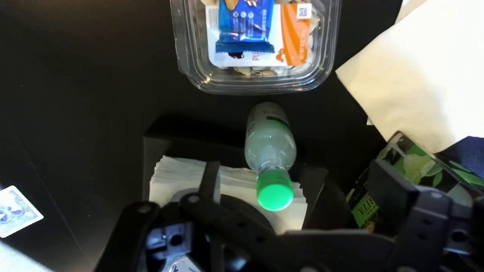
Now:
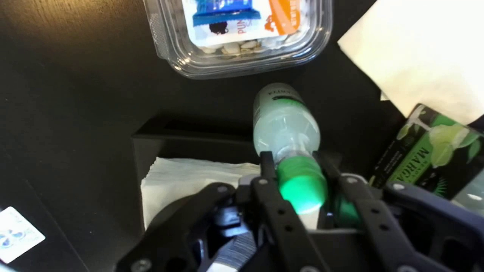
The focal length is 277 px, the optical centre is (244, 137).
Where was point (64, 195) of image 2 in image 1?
[67, 180]
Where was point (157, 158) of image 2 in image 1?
[163, 157]
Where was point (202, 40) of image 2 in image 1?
[220, 62]
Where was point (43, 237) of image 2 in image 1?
[41, 216]
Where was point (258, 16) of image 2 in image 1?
[271, 50]
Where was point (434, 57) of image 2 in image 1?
[416, 93]
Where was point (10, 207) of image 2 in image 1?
[12, 186]
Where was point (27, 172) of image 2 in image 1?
[33, 154]
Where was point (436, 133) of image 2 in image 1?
[409, 160]
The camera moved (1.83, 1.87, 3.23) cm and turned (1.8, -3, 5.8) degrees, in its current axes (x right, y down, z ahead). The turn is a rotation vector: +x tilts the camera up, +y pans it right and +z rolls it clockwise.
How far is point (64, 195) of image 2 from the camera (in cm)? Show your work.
Match in image 1: (67, 180)
Lens distortion: small
Without the rotation = (67, 180) rotated by (-1.8, 3, -5.8) degrees = (91, 204)
Parallax in x = 91 - 64 = 27 px
Pixels from centre = 91 - 244 = -153 px
Depth = (focal length * move right - pixels from centre * move ahead) / parallax = (277 * 1.83 - (-153) * 3.23) / 27 = (506.91 - (-494.19)) / 27 = 1001.1 / 27 = 37.1 cm
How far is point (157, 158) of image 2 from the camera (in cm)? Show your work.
Match in image 1: (163, 157)
Lens distortion: small
Without the rotation = (163, 157) rotated by (-1.8, 3, -5.8) degrees = (181, 173)
Parallax in x = 181 - 157 = 24 px
Pixels from centre = 181 - 244 = -63 px
Depth = (focal length * move right - pixels from centre * move ahead) / parallax = (277 * 1.83 - (-63) * 3.23) / 24 = (506.91 - (-203.49)) / 24 = 710.4 / 24 = 29.6 cm
